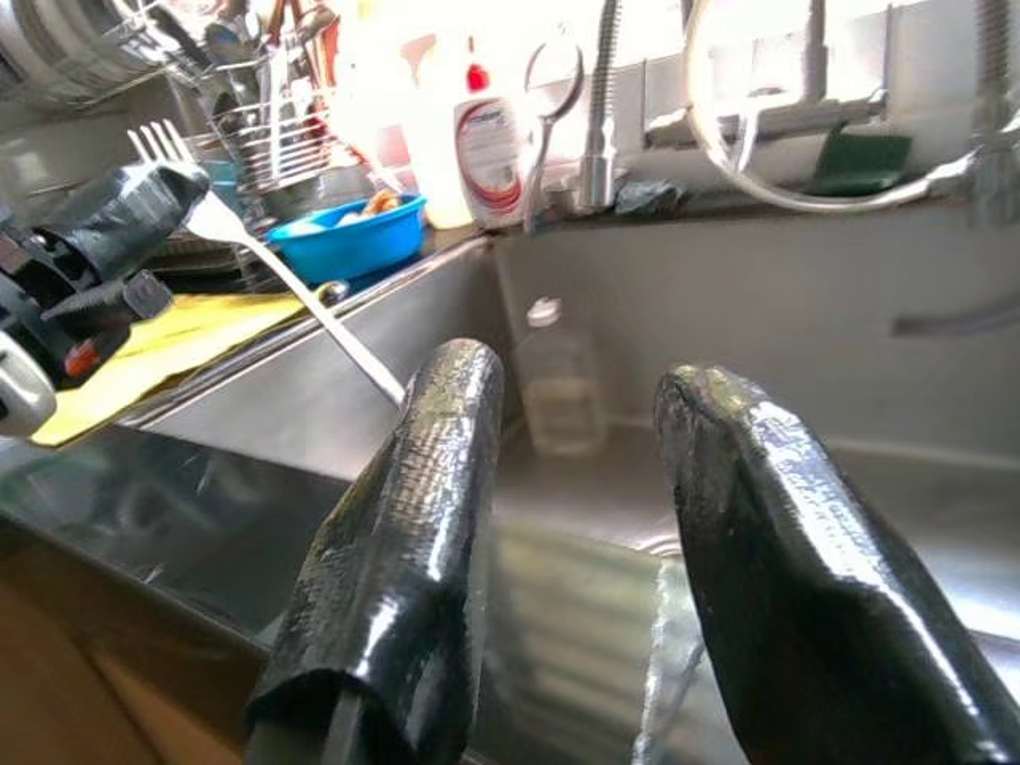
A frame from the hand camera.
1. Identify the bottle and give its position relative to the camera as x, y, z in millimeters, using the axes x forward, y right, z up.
640, 54, -43
